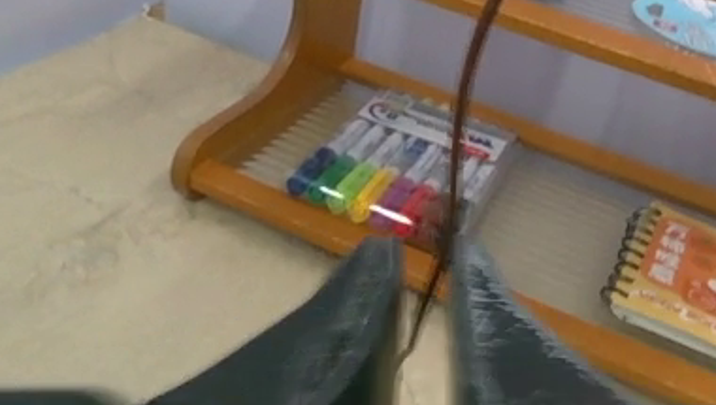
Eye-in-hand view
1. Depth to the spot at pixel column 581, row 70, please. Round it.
Measured from the camera, the spot at pixel column 581, row 70 is 55 cm away.
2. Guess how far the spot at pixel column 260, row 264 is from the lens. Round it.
The depth of the spot at pixel column 260, row 264 is 45 cm.
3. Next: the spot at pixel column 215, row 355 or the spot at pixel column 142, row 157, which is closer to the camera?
Of the two, the spot at pixel column 215, row 355 and the spot at pixel column 142, row 157, the one nearest the camera is the spot at pixel column 215, row 355.
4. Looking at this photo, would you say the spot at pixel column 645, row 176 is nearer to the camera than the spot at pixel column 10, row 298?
no
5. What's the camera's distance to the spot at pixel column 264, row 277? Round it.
The camera is separated from the spot at pixel column 264, row 277 by 44 cm.
